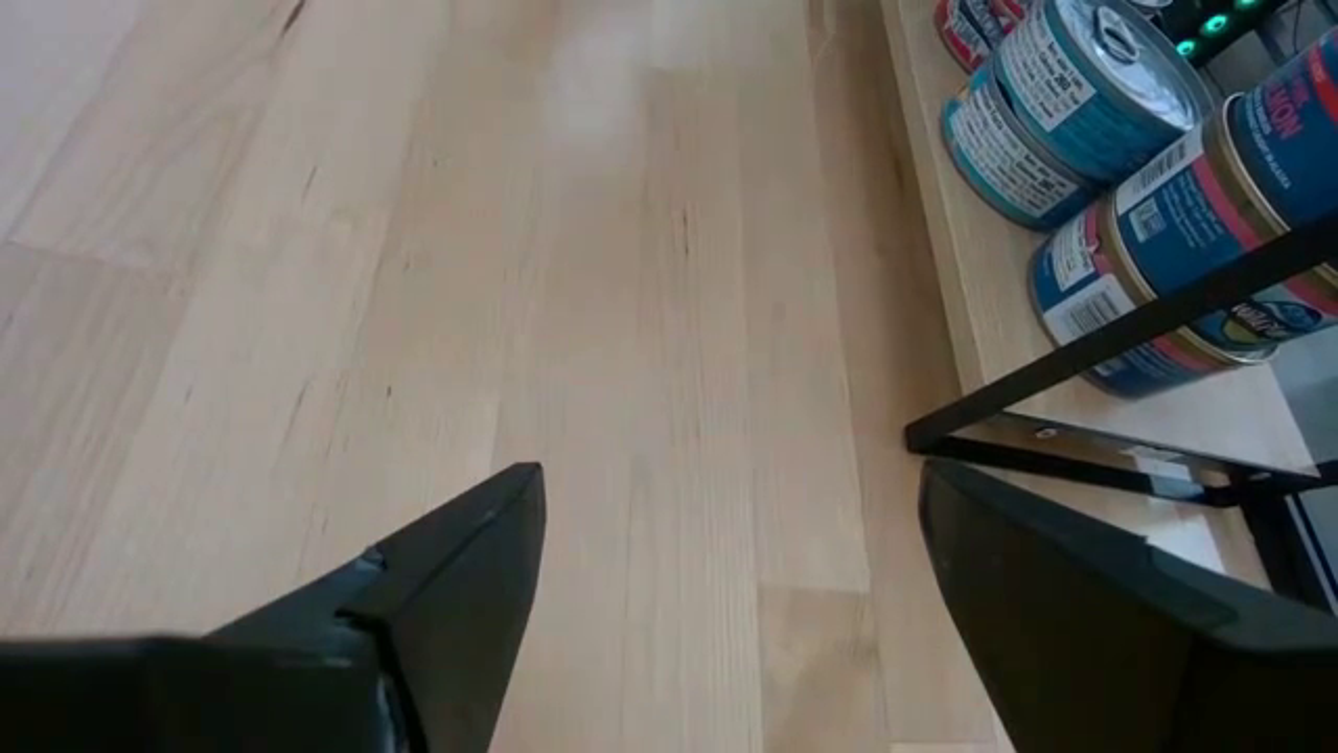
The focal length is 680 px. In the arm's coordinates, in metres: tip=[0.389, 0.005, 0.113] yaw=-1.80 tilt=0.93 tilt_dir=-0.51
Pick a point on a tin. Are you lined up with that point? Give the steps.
Tin: pixel (1019, 178)
Where the gripper would land, going straight down: (565, 618)
Error right in the image: about 0.162 m
Error up in the image: about 0.174 m
Image right, in the arm's axes = (cos(yaw), sin(yaw)) = (cos(-1.80), sin(-1.80)) = (-0.227, -0.974)
Image up, in the arm's axes = (-sin(yaw), cos(yaw)) = (0.974, -0.227)
Move = error right * image right + error up * image up = 0.162 * (-0.227, -0.974) + 0.174 * (0.974, -0.227) = (0.133, -0.197) m
New position = tip + move = (0.389, 0.005) + (0.133, -0.197) = (0.522, -0.192) m
Distance to move = sqrt(0.133^2 + (-0.197)^2) = 0.238 m
Lined up (within 0.02 m)? 0.238 >= 0.02, so no
